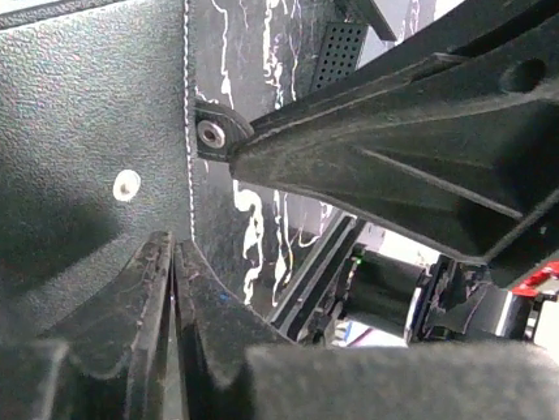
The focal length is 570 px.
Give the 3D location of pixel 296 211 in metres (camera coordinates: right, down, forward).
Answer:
(0.010, 0.001, 0.375)

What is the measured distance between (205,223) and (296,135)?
0.394ft

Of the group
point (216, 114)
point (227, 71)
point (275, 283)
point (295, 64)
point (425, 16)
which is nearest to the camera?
point (216, 114)

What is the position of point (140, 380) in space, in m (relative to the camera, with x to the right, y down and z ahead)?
(-0.016, 0.020, 0.064)

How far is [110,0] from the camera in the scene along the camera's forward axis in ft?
0.402

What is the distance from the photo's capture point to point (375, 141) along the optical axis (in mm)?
160

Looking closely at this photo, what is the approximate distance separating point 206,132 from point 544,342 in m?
0.352

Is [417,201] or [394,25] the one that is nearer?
[417,201]

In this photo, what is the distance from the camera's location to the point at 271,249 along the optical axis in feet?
1.162

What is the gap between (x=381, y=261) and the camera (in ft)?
1.607

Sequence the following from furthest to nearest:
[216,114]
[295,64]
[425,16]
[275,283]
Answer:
[425,16] > [275,283] > [295,64] > [216,114]

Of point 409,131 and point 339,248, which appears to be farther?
point 339,248

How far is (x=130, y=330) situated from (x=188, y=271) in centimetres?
3.1

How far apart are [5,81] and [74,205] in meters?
0.039

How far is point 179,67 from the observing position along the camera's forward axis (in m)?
0.147

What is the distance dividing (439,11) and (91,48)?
1.803 ft

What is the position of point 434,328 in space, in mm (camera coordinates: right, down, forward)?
(111, 86, 445)

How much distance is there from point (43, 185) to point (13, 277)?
0.026 meters

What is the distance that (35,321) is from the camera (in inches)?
5.76

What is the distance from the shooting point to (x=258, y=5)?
26.4cm

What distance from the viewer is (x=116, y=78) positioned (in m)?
0.133

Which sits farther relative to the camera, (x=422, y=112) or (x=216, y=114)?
(x=216, y=114)

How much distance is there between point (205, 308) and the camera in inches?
3.75
